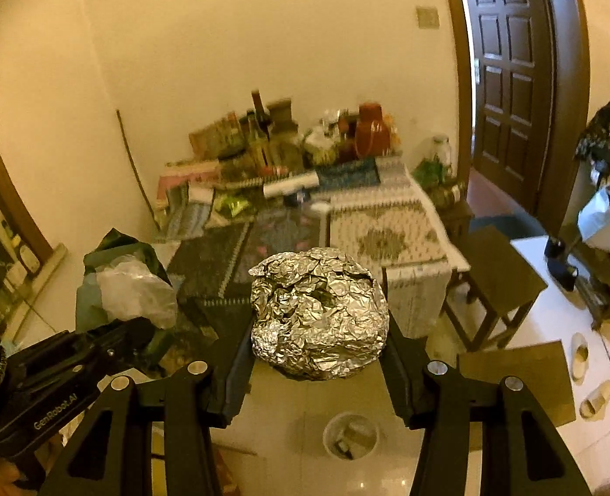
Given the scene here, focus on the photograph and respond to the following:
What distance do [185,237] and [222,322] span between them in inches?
10.93

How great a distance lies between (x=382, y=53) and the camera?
2.450 ft

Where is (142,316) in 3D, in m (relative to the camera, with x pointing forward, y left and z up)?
(0.149, 0.107, -0.044)

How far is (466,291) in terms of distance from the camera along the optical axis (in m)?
1.102

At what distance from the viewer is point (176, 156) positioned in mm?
1056

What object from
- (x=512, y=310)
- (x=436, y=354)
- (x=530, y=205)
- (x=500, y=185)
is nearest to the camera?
(x=512, y=310)

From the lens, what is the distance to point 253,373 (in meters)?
1.065

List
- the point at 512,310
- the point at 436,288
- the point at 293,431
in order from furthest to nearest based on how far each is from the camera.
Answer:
the point at 293,431
the point at 512,310
the point at 436,288

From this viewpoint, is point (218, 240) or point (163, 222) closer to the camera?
point (218, 240)

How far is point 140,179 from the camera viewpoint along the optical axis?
44.24 inches

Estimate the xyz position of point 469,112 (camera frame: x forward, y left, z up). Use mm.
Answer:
(830, -656, 546)

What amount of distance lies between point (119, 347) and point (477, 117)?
230.0 cm

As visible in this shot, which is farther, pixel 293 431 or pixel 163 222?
pixel 293 431

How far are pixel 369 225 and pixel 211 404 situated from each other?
521mm

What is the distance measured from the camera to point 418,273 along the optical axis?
424 millimetres

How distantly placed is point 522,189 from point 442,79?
3.795ft

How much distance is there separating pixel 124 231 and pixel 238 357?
1232mm

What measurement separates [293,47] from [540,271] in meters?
1.556

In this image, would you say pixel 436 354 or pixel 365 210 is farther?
pixel 436 354

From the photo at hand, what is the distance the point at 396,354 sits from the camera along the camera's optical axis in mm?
83

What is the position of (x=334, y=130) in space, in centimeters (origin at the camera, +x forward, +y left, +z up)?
(91.4, -10.6, 43.1)

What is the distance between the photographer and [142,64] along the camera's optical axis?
766mm

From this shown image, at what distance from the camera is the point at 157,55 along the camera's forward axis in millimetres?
752
